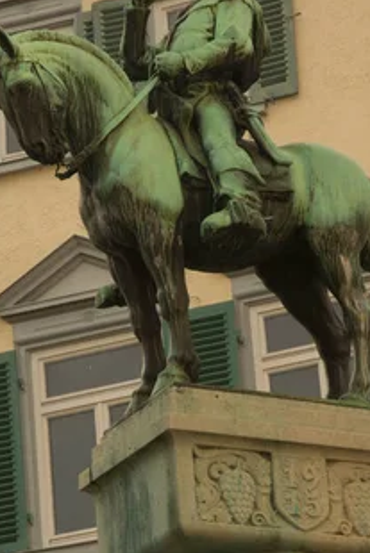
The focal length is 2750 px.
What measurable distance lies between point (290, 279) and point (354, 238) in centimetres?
39

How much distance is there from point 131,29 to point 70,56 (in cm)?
33

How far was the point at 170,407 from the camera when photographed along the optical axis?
1048cm

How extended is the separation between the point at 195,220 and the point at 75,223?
8.03m

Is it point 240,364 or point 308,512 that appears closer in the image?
point 308,512

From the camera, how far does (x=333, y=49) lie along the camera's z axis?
18917 millimetres

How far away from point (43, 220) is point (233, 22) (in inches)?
312

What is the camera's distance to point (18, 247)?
63.1 ft

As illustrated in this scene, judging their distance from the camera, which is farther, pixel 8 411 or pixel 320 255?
pixel 8 411

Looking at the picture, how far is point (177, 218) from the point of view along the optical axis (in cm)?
1102

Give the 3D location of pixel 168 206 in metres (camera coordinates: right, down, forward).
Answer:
(-0.06, -0.28, 10.95)

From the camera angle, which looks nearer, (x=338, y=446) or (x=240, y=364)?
(x=338, y=446)

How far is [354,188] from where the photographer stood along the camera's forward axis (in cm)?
1144

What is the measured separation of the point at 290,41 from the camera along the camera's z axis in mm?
19015

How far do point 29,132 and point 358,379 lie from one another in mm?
1682

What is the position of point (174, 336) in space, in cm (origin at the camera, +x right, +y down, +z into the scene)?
(-4, 24, 1098)

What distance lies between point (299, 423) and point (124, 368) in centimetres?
788

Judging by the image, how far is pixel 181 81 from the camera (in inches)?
444

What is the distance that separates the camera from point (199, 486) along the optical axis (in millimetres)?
10439

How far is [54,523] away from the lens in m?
18.3

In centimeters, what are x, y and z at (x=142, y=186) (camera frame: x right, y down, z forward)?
(-17, -36, 1093)
